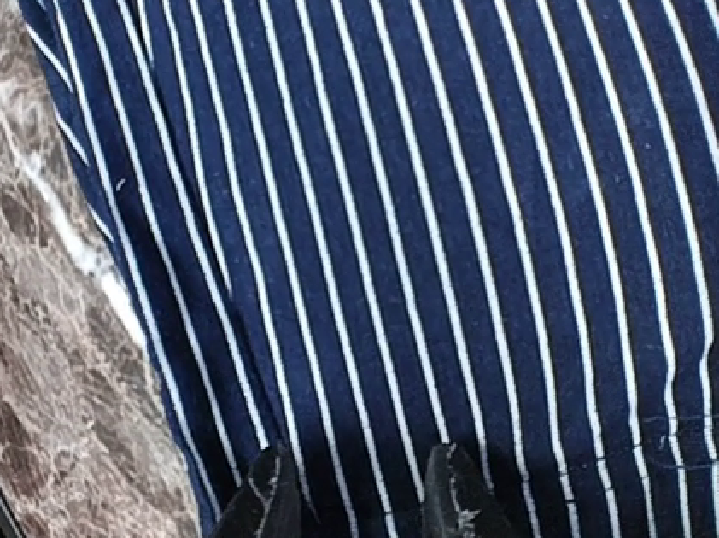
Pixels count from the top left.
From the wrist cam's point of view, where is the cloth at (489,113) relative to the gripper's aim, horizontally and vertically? Correction is 2.0 centimetres to the right and 6.1 centimetres up.
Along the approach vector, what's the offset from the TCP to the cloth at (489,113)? Around 2.6 centimetres forward.
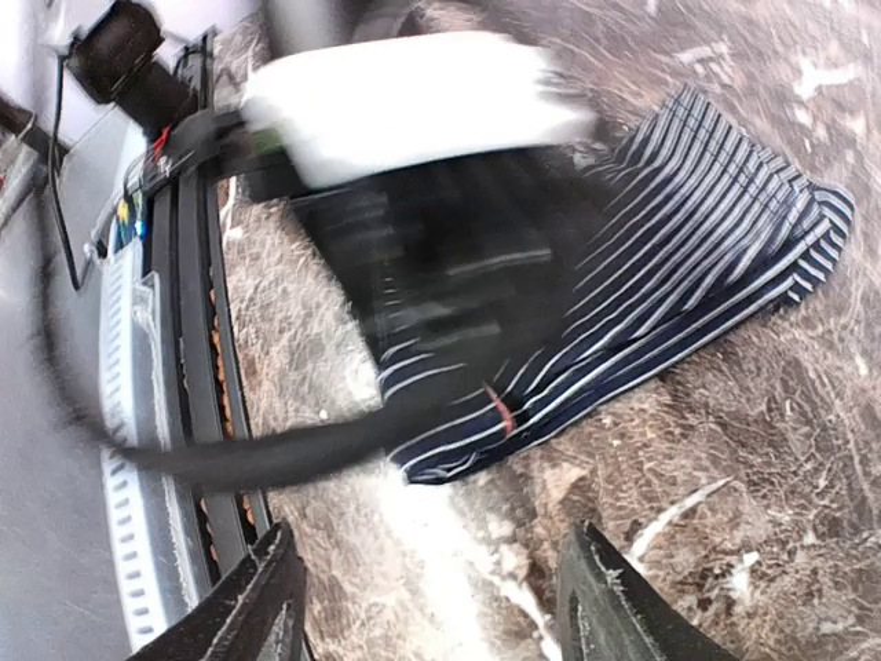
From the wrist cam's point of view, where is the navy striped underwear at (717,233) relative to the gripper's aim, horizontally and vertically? Correction is 12.1 centimetres to the right and 5.1 centimetres up.
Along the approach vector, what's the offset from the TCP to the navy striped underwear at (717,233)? Around 10.9 centimetres forward.
